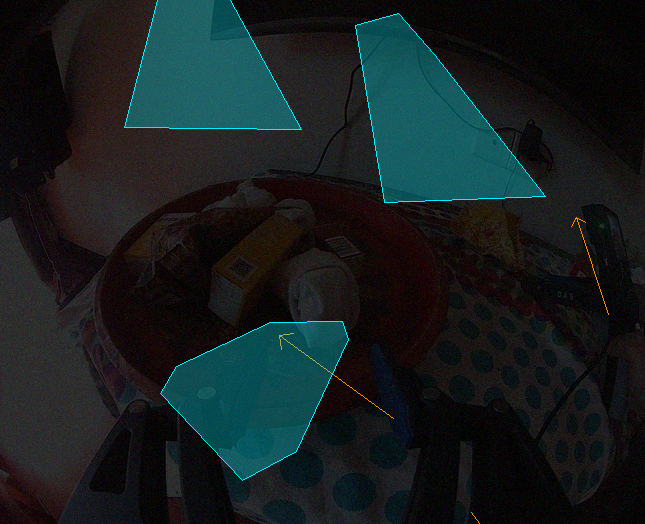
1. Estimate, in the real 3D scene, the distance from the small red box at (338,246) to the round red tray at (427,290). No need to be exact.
0.09 meters
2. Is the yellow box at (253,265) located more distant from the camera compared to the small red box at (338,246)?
No
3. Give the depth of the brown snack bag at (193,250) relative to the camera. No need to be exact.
0.13 meters
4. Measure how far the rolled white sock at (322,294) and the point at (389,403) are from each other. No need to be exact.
0.07 meters
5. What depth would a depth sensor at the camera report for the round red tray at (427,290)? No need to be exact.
0.21 meters
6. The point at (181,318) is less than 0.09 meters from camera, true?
No
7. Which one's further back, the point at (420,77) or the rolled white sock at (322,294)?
The point at (420,77)
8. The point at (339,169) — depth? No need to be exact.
0.49 meters
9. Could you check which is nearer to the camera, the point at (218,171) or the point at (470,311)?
The point at (470,311)
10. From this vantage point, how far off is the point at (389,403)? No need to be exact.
0.08 meters
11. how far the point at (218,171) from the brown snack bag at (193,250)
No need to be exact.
0.53 meters
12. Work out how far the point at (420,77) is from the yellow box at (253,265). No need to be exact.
0.46 meters
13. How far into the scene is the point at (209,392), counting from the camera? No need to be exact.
0.07 meters
